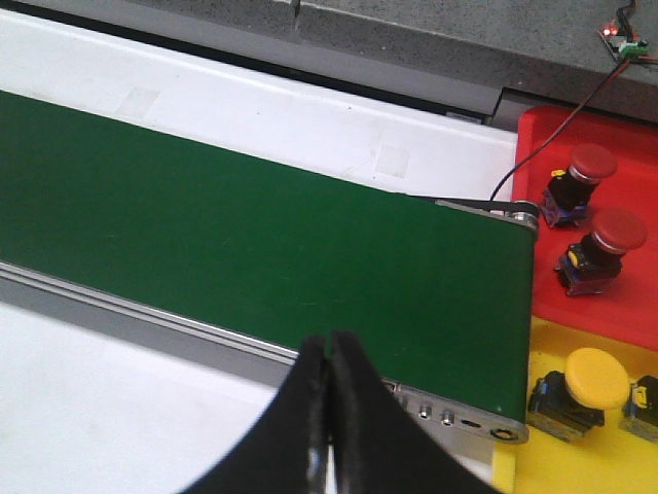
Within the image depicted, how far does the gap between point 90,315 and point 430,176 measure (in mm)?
328

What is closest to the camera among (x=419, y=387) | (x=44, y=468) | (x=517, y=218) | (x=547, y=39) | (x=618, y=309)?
(x=419, y=387)

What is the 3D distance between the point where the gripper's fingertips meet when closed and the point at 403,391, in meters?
0.200

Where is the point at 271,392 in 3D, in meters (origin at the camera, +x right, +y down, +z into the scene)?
(-0.039, 0.114, 0.368)

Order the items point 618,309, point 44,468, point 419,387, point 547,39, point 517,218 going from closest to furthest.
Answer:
point 419,387 → point 44,468 → point 517,218 → point 618,309 → point 547,39

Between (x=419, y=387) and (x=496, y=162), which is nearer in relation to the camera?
(x=419, y=387)

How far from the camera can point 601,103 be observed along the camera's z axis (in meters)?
0.486

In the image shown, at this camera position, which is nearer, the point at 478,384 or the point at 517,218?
the point at 478,384

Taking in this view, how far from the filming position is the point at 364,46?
516 millimetres

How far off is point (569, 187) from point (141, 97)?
1.434 feet

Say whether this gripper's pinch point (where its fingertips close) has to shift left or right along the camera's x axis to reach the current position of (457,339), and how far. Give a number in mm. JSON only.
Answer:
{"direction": "right", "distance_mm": 80}

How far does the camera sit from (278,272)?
0.345m

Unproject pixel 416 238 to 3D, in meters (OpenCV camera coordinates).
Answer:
(0.066, 0.002, 0.367)

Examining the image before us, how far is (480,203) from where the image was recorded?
39.9cm

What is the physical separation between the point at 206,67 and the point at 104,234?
302mm

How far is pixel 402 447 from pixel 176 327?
281 millimetres

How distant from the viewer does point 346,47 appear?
52.3 cm

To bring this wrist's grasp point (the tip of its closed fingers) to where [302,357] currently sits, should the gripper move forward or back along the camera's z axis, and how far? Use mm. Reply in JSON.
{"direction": "back", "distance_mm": 18}

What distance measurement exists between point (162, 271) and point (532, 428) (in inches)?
10.97

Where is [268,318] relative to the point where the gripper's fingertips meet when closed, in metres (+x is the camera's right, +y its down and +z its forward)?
(-0.039, 0.021, 0.208)

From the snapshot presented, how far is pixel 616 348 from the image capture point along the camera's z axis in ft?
1.224

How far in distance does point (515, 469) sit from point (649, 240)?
25.7 centimetres

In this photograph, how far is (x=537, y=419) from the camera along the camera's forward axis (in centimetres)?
35.4

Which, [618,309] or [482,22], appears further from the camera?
[482,22]

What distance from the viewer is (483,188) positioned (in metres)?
0.498

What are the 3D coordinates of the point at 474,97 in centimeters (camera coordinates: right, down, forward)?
(15.8, -14.6, 54.1)

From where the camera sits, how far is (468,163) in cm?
51.9
